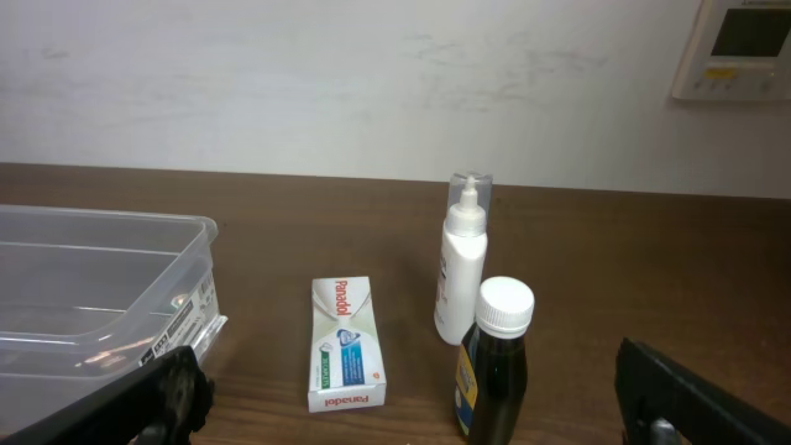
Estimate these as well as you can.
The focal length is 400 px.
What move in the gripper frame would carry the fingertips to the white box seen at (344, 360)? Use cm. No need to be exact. Left: 3 cm, down: 13 cm, forward: 14 cm.
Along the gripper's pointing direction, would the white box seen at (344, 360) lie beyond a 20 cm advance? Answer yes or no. No.
